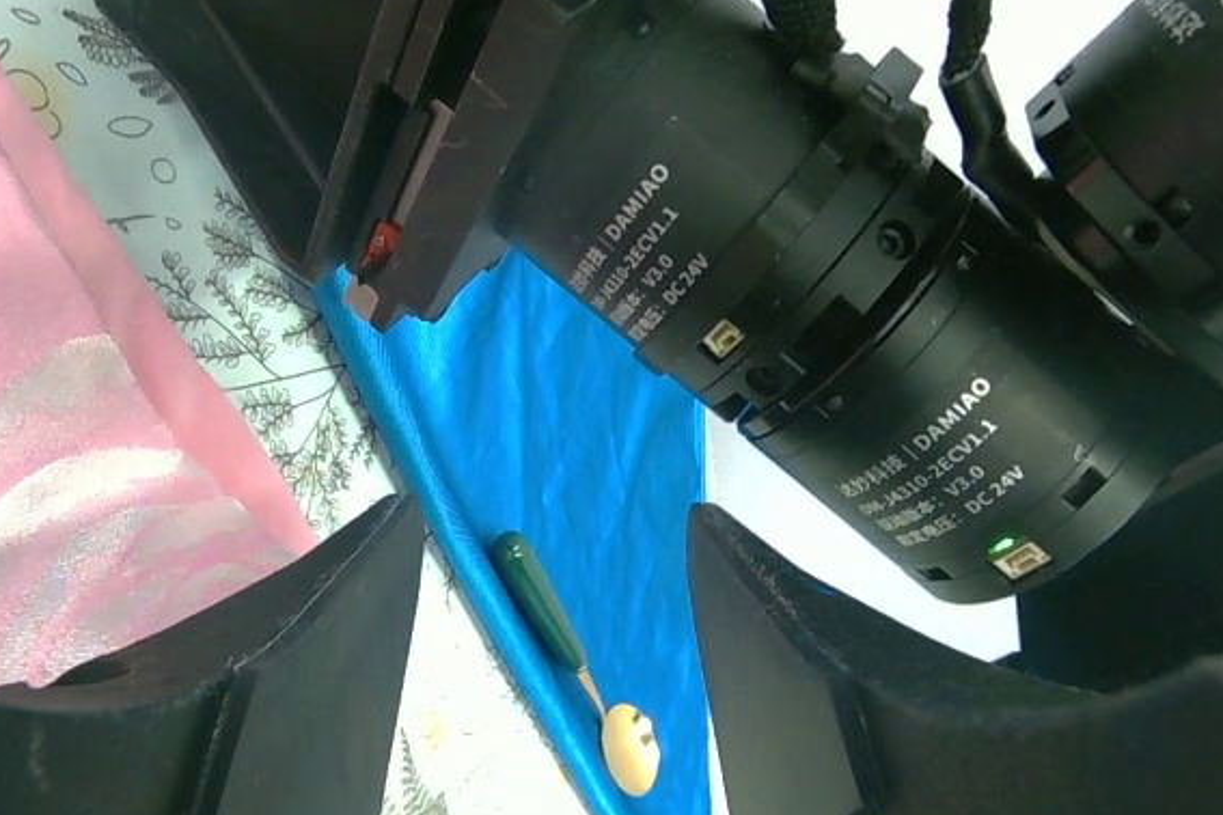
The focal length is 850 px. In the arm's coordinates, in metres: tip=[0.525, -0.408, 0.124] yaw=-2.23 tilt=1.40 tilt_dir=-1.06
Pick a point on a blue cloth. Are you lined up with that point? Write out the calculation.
Blue cloth: pixel (520, 417)
Spot straight below the gripper: (551, 517)
Offset right in the picture: about 0.157 m (as if seen from straight overhead; perspective puts the point's pixel left of the landing spot)
Offset up in the picture: about 0.065 m
Picture right, in the arm's axes = (cos(yaw), sin(yaw)) = (cos(-2.23), sin(-2.23)) = (-0.612, -0.790)
Picture up, in the arm's axes = (-sin(yaw), cos(yaw)) = (0.790, -0.612)
Move = offset right * picture right + offset up * picture up = 0.157 * (-0.612, -0.790) + 0.065 * (0.790, -0.612) = (-0.045, -0.164) m
New position = tip + move = (0.525, -0.408) + (-0.045, -0.164) = (0.480, -0.572) m
Length of the move = sqrt((-0.045)^2 + (-0.164)^2) = 0.170 m
Lined up (within 0.02 m)? 0.170 >= 0.02, so no
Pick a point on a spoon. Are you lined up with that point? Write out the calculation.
Spoon: pixel (630, 751)
Spot straight below the gripper: (551, 517)
Offset right in the picture: about 0.255 m
Offset up in the picture: about -0.069 m
Picture right, in the arm's axes = (cos(yaw), sin(yaw)) = (cos(-2.23), sin(-2.23)) = (-0.612, -0.790)
Picture up, in the arm's axes = (-sin(yaw), cos(yaw)) = (0.790, -0.612)
Move = offset right * picture right + offset up * picture up = 0.255 * (-0.612, -0.790) + (-0.069) * (0.790, -0.612) = (-0.211, -0.159) m
New position = tip + move = (0.525, -0.408) + (-0.211, -0.159) = (0.314, -0.567) m
Length of the move = sqrt((-0.211)^2 + (-0.159)^2) = 0.264 m
Lined up (within 0.02 m)? 0.264 >= 0.02, so no
